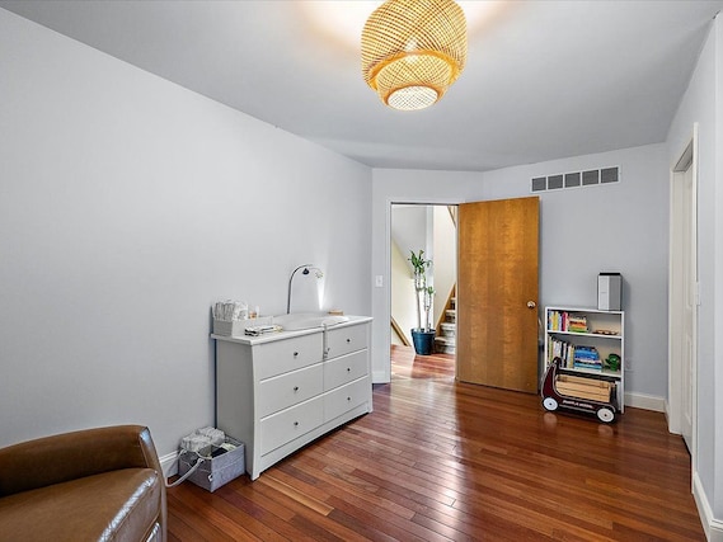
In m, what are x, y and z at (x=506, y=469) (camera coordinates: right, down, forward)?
(0.91, 1.25, 2.48)

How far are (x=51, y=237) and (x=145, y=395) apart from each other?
3.24 ft

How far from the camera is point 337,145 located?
353 cm

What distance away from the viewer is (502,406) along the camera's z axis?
3626 mm

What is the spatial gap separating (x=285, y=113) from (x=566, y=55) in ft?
5.86

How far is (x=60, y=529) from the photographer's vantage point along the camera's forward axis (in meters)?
1.13

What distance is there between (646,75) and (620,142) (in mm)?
1374

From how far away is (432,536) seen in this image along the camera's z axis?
6.03ft

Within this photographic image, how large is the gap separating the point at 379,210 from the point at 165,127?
8.08 ft

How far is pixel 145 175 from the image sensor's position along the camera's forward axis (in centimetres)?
218

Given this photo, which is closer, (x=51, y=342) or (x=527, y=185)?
(x=51, y=342)

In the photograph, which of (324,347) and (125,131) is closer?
(125,131)

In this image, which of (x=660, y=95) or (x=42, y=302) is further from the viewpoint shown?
(x=660, y=95)

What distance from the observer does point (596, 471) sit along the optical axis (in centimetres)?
248

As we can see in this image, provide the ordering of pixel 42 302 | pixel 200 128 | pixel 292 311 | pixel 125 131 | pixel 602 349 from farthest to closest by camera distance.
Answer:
pixel 602 349, pixel 292 311, pixel 200 128, pixel 125 131, pixel 42 302

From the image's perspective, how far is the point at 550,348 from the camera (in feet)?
12.6

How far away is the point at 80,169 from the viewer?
6.22 feet

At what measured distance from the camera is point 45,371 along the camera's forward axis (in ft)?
5.79

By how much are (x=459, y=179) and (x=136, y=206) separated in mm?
3420

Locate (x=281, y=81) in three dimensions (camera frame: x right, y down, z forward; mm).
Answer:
(-493, -1160, 2343)

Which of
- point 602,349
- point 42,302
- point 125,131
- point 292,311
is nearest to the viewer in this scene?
point 42,302

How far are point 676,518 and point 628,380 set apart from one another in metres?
1.96

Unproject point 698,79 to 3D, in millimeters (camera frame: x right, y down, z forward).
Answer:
(1829, -1045, 2187)
